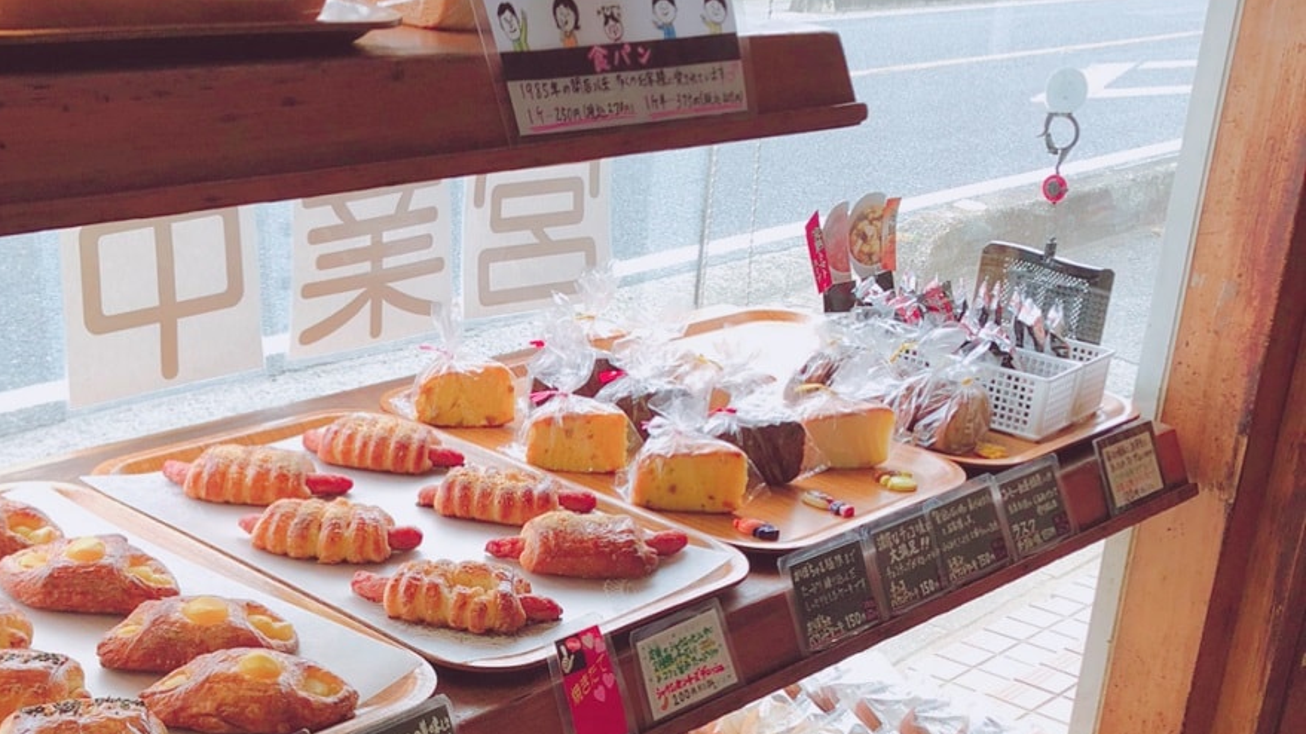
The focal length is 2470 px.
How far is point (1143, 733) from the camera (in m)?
1.973
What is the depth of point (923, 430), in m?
1.737
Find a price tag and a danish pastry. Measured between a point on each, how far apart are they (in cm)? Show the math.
Price tag: at (617, 54), depth ≈ 130.2 cm
Danish pastry: at (250, 694), depth ≈ 128.6 cm
Difference across the image ≈ 38.8 cm
Depth difference = 130.2 − 128.6 = 1.6 cm
Distance = √(difference across the image² + depth difference²) = √(38.8² + 1.6²) = 38.8 cm
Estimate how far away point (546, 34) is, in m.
1.260
